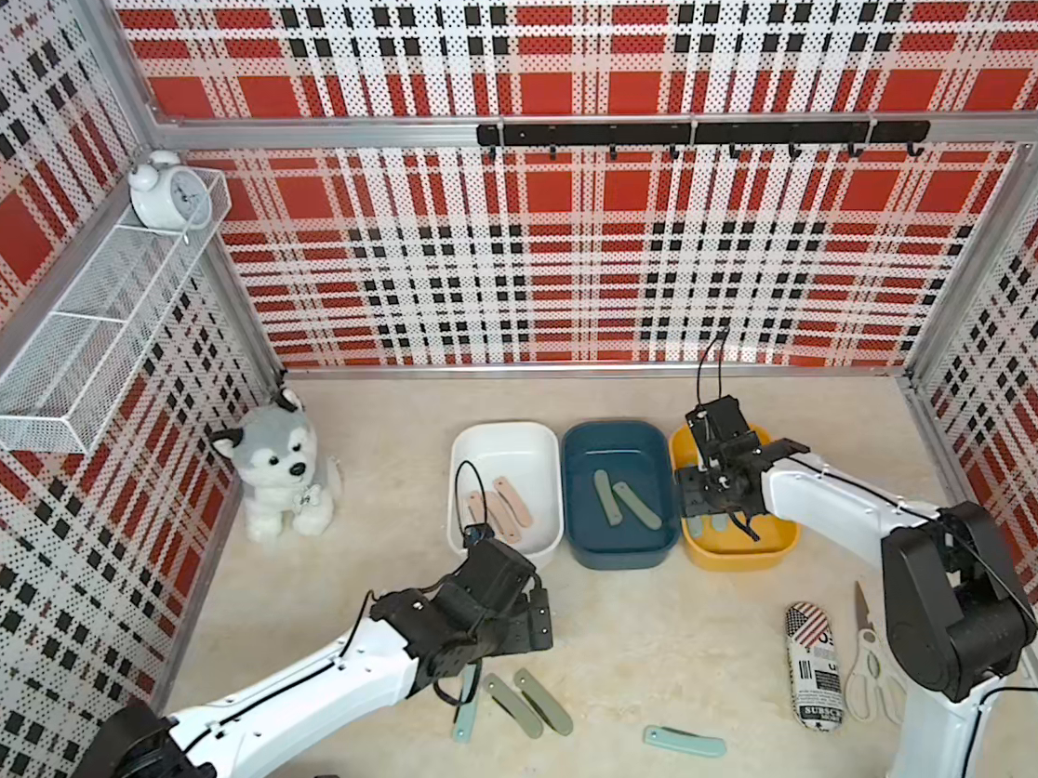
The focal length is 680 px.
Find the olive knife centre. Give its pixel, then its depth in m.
(602, 481), 1.076 m
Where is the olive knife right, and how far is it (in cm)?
(652, 519), 103.0 cm
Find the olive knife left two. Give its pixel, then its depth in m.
(561, 722), 0.845 m
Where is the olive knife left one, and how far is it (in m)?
(525, 718), 0.852 m
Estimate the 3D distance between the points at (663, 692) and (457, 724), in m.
0.263
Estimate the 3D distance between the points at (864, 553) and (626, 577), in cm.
45.5
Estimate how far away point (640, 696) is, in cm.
87.0
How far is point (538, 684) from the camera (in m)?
0.880
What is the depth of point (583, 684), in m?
0.881
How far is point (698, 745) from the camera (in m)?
0.833
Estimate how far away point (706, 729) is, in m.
0.845
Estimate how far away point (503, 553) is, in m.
0.657
